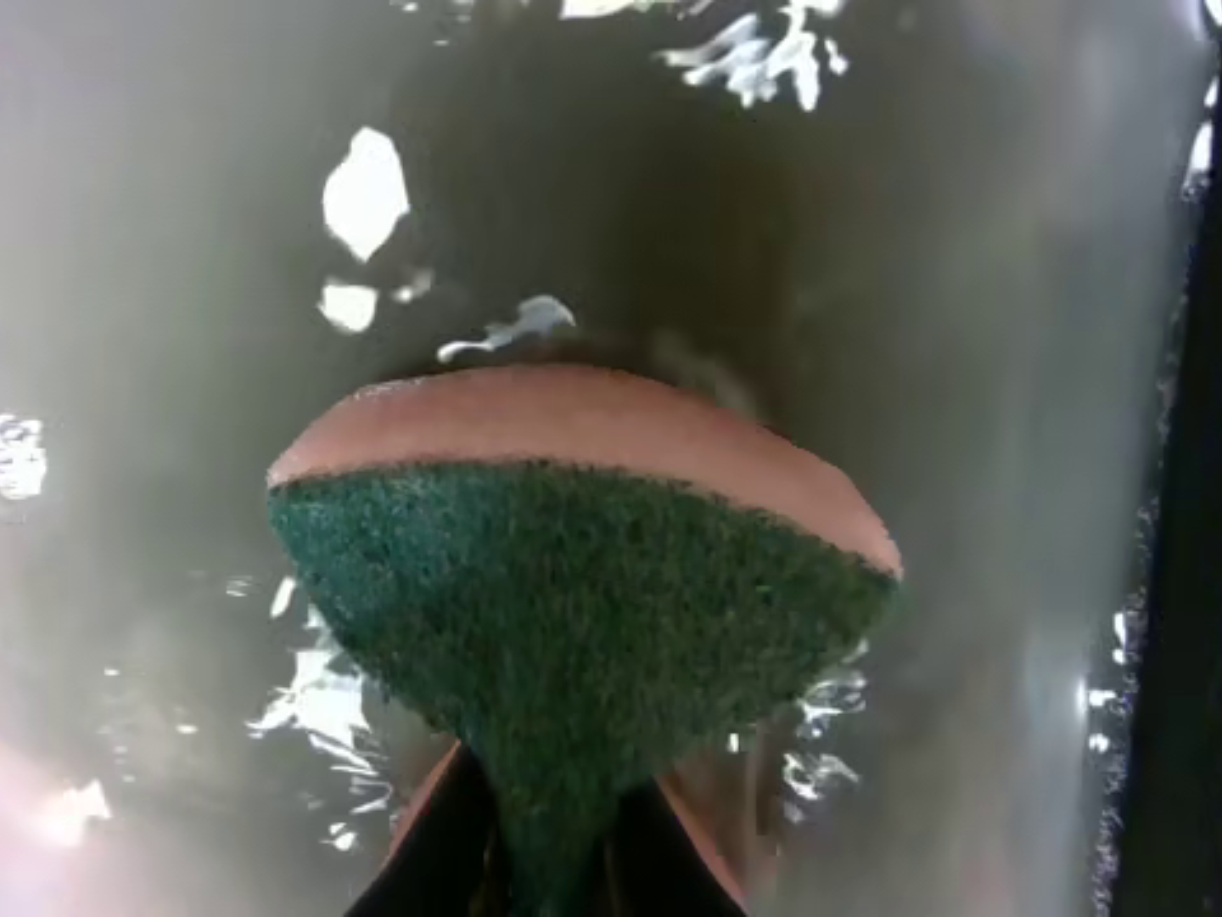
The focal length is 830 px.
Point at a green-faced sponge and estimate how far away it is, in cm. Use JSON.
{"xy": [579, 599], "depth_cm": 7.0}
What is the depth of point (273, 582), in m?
0.105
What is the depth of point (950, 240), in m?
0.087
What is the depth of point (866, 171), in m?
0.085
